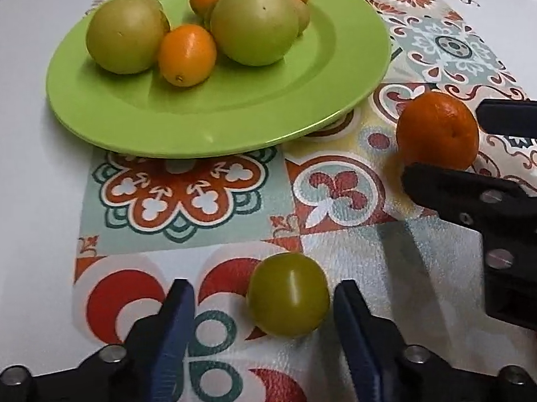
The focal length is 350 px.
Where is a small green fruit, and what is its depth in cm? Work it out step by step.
Pixel: (288, 293)
Edges: (282, 337), (295, 252)
Apparent size = √((295 - 282)² + (337 - 252)²) = 86 px
Actual size ≈ 2.9 cm
Distance = focal length × actual size / apparent size = 350 × 2.9 / 86 = 11.8 cm
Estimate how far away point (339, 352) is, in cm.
11.8
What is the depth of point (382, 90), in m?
0.192
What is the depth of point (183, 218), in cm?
15.0
